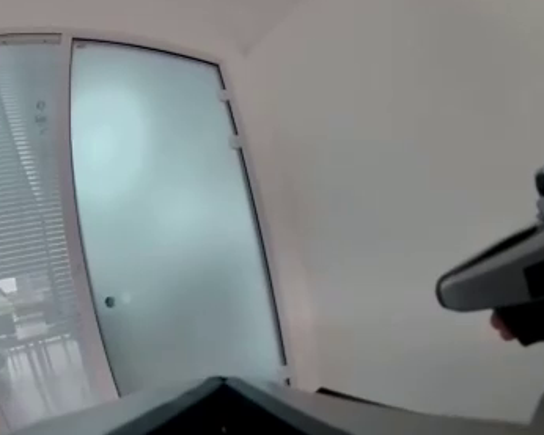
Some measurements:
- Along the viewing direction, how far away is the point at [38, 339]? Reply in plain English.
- It's about 42.8 centimetres away.
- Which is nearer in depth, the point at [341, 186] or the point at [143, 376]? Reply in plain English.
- The point at [143, 376] is closer.
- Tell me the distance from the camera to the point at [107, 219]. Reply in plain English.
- It's roughly 71.9 centimetres from the lens.
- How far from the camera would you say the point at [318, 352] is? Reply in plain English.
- Roughly 125.0 centimetres.
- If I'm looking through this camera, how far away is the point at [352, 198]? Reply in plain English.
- It's about 113.2 centimetres away.
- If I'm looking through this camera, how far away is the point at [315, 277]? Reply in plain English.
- About 127.5 centimetres.
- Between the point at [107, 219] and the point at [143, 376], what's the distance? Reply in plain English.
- The distance is about 60.5 centimetres.
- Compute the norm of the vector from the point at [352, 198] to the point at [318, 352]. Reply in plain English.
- Looks like 86.3 centimetres.
